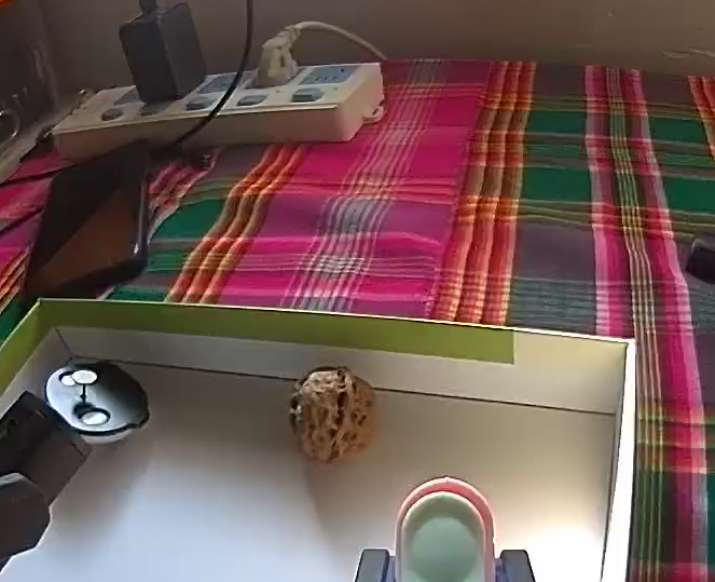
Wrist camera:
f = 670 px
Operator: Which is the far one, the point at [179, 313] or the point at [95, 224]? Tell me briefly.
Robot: That's the point at [95, 224].
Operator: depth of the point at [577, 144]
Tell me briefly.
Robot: Maybe 36.6 cm.
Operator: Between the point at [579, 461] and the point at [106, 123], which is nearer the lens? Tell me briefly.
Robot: The nearer one is the point at [579, 461].
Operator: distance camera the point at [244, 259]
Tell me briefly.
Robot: 32.0 cm or so.
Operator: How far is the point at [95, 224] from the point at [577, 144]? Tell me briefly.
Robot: Roughly 28.0 cm.
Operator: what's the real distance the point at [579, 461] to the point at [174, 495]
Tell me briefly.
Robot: It comes to 13.8 cm.
